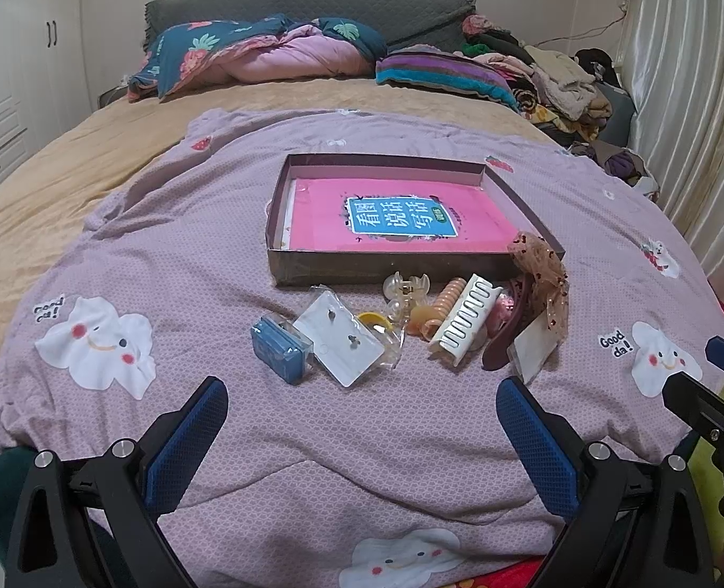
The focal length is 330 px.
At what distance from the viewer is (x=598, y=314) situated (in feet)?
0.959

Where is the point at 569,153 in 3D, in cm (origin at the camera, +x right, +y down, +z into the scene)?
(57.6, -38.8, 71.1)

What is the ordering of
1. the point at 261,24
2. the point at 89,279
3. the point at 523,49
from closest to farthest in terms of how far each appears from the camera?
1. the point at 89,279
2. the point at 261,24
3. the point at 523,49

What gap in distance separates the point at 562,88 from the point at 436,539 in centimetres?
203.1

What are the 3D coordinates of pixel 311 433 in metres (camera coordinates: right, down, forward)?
(-0.032, 0.090, 0.195)

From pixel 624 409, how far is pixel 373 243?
0.300m

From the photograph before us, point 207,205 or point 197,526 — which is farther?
point 207,205

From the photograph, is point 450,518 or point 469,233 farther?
point 469,233

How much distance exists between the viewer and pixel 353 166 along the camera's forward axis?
439 millimetres

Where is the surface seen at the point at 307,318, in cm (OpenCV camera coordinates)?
(-4.1, 1.9, 24.1)

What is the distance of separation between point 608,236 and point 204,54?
1384 mm

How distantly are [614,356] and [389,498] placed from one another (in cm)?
25.9

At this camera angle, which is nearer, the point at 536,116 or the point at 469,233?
the point at 469,233

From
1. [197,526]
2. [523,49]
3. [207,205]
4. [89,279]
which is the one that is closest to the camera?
[197,526]

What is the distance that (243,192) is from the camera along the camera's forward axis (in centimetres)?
39.5

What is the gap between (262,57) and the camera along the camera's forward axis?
99.9cm

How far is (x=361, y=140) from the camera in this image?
1.815ft

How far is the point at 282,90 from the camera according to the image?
3.158 feet

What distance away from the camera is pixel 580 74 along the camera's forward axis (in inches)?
51.31

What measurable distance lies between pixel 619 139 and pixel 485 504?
2.173 m

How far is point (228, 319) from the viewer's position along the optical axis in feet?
0.835

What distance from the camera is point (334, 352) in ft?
0.751

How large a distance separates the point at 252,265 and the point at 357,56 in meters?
1.267
